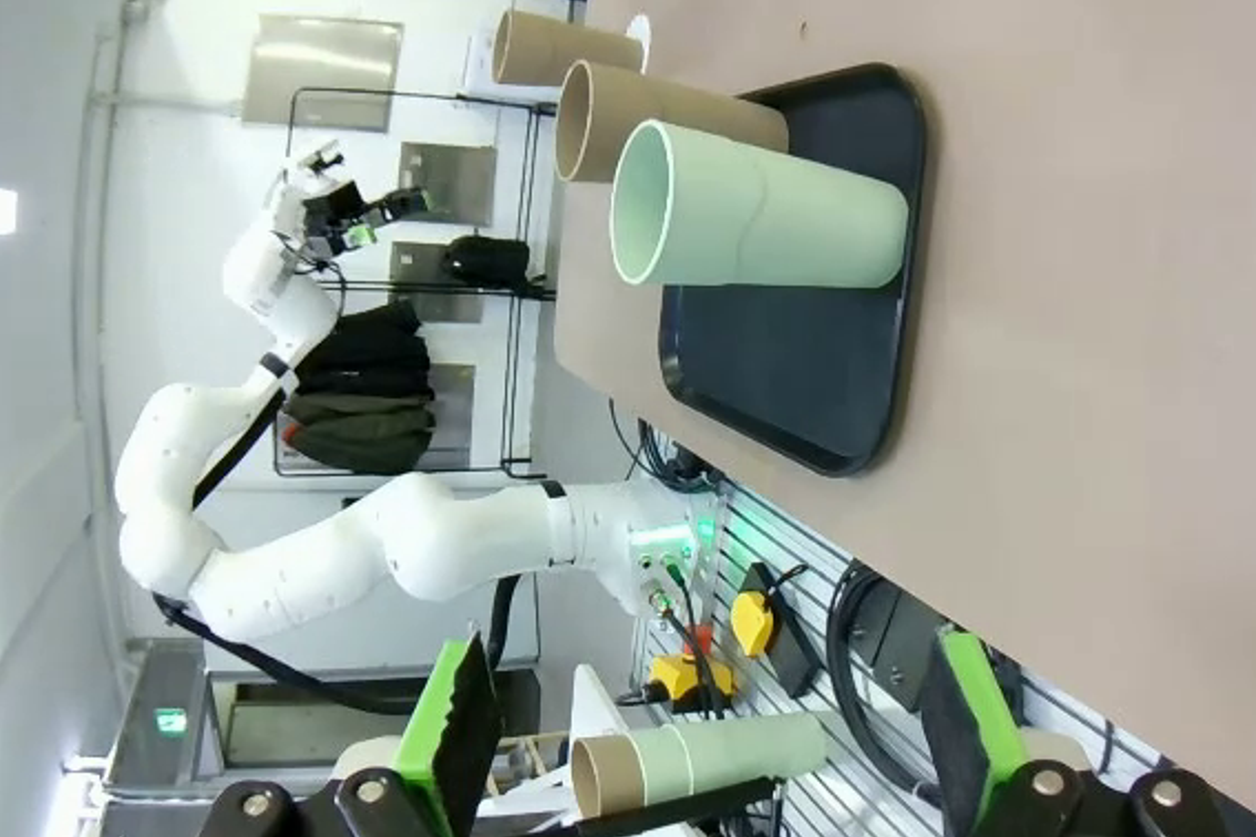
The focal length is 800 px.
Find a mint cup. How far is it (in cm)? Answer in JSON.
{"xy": [712, 211], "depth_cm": 38.2}
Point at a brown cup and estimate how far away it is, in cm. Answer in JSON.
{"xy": [608, 100], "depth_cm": 49.0}
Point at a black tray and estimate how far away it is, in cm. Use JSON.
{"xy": [796, 366], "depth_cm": 56.5}
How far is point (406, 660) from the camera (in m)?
4.50
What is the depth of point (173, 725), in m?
4.12
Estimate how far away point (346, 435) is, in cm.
388.4
